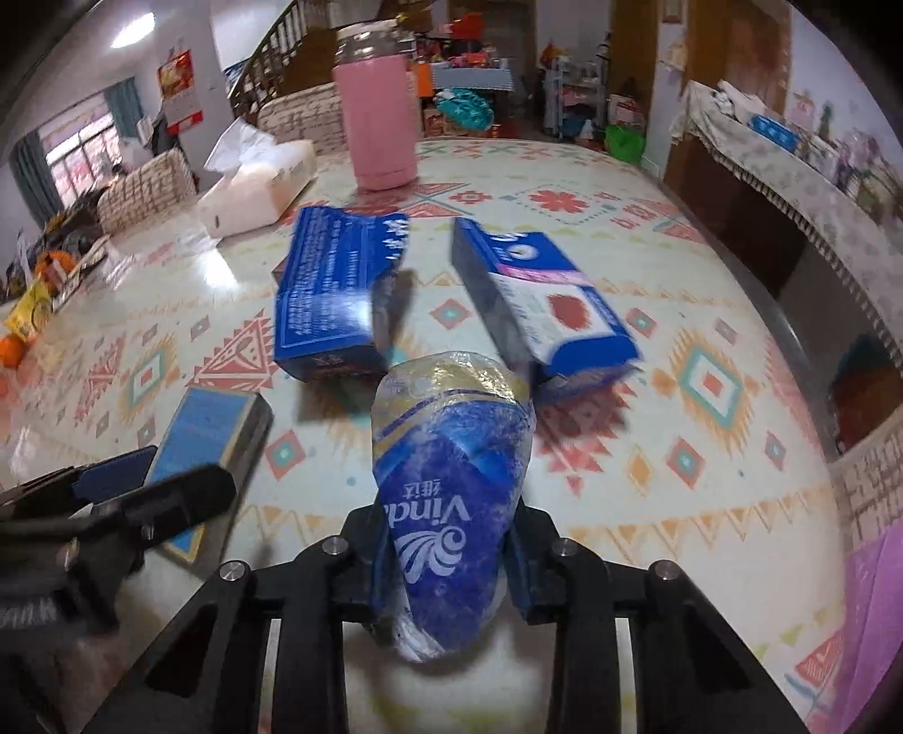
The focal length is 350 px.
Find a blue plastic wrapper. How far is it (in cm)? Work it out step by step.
Pixel: (452, 419)
Opposite edges: (384, 507), (516, 502)
Apparent size = sqrt((516 - 384)^2 + (507 - 502)^2) = 132 px
Physical size: about 3.7 cm
Distance = focal length * physical size / apparent size = 350 * 3.7 / 132 = 9.8 cm
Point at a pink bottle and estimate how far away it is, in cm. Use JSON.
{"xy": [390, 113], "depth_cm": 24.1}
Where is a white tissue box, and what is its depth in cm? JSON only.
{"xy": [249, 200], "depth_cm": 26.0}
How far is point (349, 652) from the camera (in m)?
0.096
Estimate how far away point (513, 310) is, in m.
0.141
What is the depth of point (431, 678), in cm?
9.0
